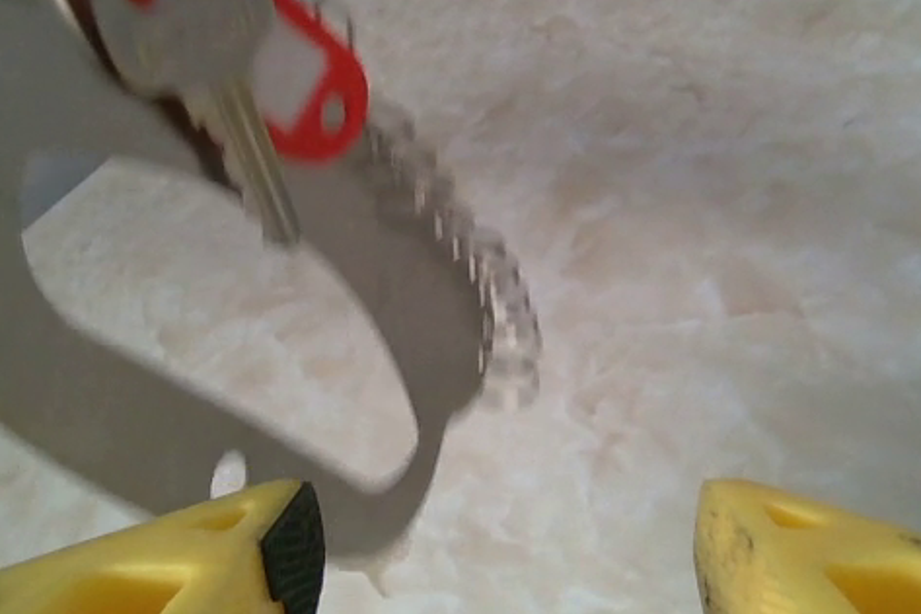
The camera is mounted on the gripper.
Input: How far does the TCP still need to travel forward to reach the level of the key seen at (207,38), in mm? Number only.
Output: 39
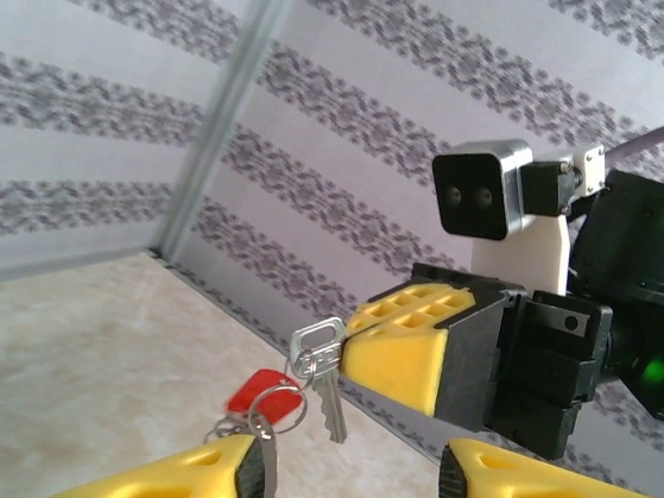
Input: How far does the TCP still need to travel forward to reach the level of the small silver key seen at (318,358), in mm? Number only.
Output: 77
